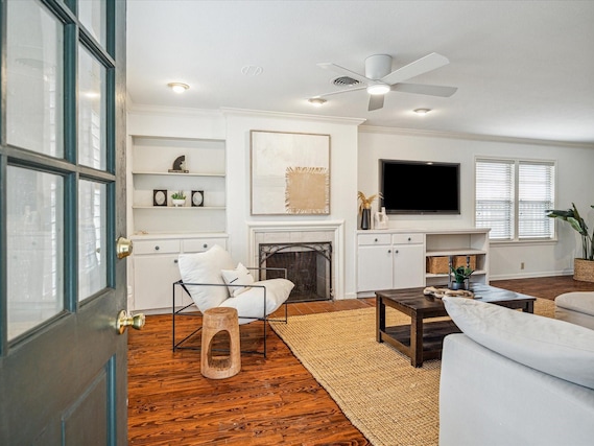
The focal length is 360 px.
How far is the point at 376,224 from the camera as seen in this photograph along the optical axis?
5.25m

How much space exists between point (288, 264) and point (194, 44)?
9.46 ft

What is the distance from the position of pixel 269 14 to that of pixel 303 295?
344 cm

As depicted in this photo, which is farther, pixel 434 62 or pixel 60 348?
pixel 434 62

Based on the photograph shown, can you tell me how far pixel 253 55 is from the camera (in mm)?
2849

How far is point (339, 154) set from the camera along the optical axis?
4754mm

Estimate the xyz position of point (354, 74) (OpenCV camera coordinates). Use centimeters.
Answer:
(43, -110, 263)

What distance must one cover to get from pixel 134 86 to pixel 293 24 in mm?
1993

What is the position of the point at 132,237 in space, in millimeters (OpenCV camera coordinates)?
(-1816, 162, 3932)

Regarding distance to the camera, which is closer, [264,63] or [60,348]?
[60,348]

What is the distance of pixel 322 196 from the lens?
4.64 m

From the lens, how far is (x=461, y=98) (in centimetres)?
393

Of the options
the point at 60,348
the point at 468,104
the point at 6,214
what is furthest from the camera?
the point at 468,104

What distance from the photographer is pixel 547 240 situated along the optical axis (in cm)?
635

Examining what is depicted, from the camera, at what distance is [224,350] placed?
2.91 meters

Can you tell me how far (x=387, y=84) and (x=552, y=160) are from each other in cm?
511

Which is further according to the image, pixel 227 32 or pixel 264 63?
pixel 264 63

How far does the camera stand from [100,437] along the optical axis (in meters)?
0.86

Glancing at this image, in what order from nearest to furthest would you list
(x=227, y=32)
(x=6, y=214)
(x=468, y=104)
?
(x=6, y=214), (x=227, y=32), (x=468, y=104)

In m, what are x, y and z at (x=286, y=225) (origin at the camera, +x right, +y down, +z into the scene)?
(-0.13, 0.03, 4.49)

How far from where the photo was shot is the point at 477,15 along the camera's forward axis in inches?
88.9

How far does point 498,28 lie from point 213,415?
10.1 ft

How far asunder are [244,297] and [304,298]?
1962 mm
